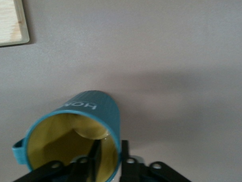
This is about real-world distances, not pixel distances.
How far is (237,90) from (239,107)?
0.090 feet

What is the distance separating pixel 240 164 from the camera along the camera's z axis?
0.797ft

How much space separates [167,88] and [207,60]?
6.6 centimetres

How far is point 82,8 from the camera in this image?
0.652 feet

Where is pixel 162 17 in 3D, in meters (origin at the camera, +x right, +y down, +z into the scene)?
(0.054, -0.095, 0.202)

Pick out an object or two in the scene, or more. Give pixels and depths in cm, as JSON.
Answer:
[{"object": "cup", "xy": [95, 110], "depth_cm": 14.0}]

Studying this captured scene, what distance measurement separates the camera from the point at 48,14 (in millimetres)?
200

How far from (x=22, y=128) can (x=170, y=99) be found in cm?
22.1

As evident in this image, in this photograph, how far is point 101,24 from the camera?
7.98 inches

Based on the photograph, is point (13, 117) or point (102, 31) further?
point (13, 117)

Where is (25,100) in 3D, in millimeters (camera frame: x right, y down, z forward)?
(-137, 14, 221)

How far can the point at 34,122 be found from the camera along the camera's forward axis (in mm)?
227

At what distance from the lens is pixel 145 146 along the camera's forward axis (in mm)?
236

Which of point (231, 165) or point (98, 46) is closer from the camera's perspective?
point (98, 46)

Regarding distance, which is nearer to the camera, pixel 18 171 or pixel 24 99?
pixel 24 99

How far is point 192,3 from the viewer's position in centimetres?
19.8

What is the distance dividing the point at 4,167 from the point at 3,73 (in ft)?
0.484

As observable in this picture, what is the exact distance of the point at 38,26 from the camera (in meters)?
0.202
